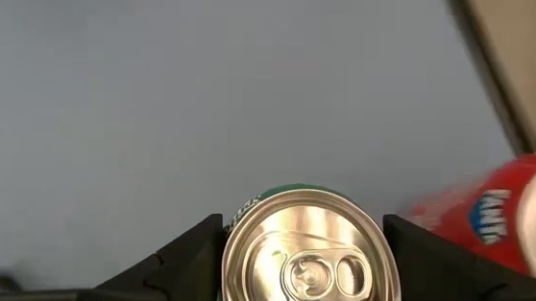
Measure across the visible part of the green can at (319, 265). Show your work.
Physical size ≈ 5.3 cm
Endpoints: (220, 265), (395, 265)
Size in pixels = 395 − 220 = 175 px
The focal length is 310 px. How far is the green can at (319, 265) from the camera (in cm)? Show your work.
Distance = focal length × physical size / size in pixels = 310 × 5.3 / 175 = 9.4 cm
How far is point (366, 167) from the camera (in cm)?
23.6
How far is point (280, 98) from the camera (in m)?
0.257
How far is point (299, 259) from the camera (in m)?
0.093
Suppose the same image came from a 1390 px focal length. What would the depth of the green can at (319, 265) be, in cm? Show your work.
Distance = focal length × physical size / size in pixels = 1390 × 5.3 / 175 = 42.1 cm
